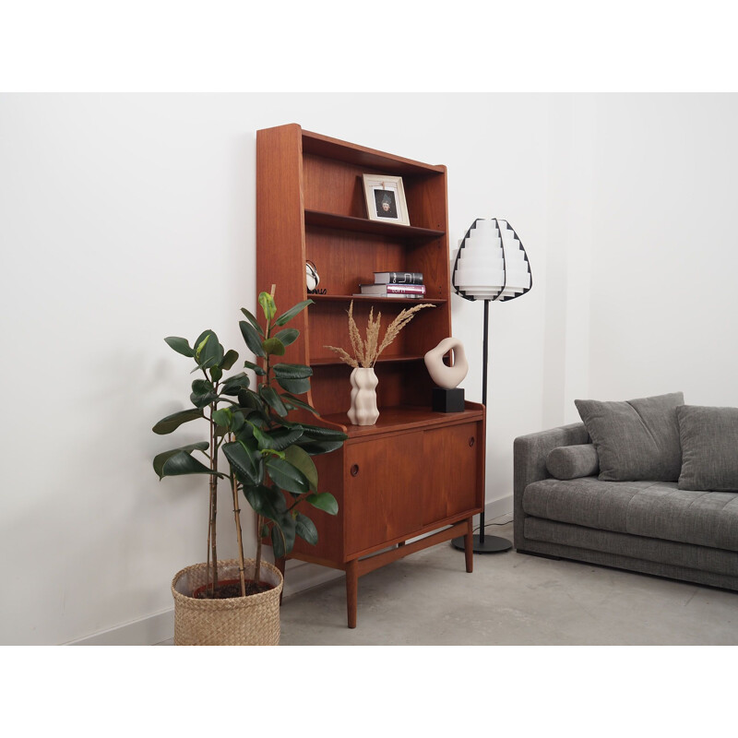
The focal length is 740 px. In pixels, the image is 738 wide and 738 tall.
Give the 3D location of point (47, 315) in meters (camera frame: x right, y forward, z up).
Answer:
(-1.12, 2.59, 0.19)

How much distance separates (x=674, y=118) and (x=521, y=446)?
306 centimetres

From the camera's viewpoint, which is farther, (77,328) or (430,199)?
(430,199)

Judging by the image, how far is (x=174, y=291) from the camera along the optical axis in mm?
3020

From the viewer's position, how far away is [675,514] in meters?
3.62

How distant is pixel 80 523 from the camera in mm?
2711

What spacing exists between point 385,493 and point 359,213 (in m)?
1.44

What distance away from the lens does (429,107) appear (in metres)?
4.42

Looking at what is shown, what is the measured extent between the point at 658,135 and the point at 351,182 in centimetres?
311

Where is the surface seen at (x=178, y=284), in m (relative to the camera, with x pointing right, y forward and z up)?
(-0.78, 3.03, 0.34)

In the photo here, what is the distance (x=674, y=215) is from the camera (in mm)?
5594

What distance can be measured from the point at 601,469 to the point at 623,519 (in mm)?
443

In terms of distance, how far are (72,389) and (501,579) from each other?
2.29m

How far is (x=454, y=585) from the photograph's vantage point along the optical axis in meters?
3.70

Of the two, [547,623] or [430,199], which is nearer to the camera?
[547,623]

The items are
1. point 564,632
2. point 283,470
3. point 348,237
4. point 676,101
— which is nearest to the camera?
point 283,470

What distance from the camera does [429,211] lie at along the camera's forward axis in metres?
4.00

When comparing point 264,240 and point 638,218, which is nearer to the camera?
point 264,240

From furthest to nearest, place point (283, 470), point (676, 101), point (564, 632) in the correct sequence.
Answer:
point (676, 101), point (564, 632), point (283, 470)

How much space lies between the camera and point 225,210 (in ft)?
10.5

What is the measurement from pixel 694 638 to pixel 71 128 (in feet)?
10.2

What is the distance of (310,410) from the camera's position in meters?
2.99

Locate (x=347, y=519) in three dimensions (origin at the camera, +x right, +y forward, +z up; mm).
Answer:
(-91, 3105, -631)
